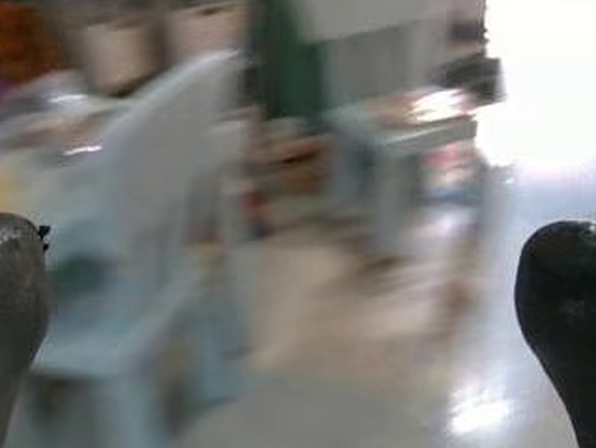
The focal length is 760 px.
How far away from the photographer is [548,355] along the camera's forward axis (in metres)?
0.100

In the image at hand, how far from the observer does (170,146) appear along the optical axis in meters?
0.968

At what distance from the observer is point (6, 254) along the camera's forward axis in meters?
0.084

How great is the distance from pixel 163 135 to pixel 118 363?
30.2 cm

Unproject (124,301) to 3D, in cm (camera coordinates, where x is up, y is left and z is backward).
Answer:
(-10.0, 22.4, -96.1)

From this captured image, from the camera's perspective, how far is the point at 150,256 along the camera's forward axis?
1000 mm

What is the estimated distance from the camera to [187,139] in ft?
3.316

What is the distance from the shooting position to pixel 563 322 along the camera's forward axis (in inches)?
3.73

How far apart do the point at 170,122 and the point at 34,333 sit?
878 mm

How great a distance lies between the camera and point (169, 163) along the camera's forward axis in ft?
3.191

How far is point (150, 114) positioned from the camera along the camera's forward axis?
2.982ft

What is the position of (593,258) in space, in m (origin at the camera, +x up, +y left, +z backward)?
(-0.004, -0.033, -0.089)

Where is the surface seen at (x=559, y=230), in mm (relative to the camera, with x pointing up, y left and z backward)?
(-1, -33, -99)

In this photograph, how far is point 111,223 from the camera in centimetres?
87.6
